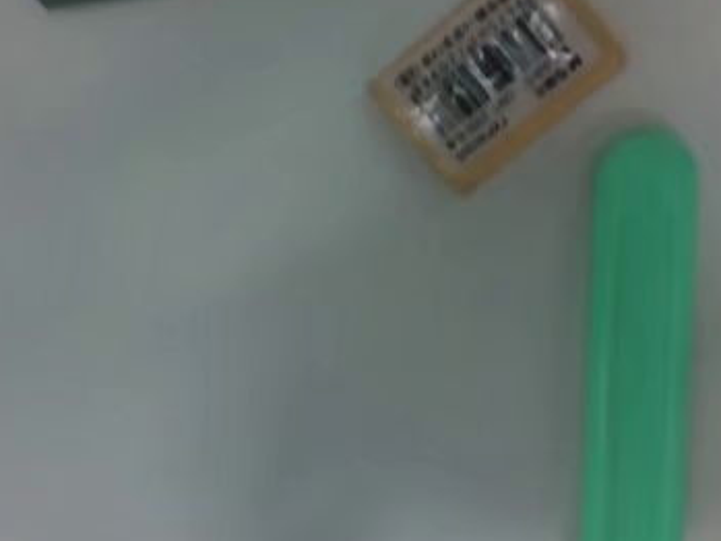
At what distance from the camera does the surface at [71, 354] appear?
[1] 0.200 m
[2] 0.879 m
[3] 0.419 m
[1]
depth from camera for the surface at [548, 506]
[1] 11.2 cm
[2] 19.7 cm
[2]
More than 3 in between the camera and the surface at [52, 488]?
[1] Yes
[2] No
[1]
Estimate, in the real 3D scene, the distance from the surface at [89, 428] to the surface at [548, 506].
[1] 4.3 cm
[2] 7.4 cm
[2]
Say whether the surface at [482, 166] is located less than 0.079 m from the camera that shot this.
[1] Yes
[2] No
[2]
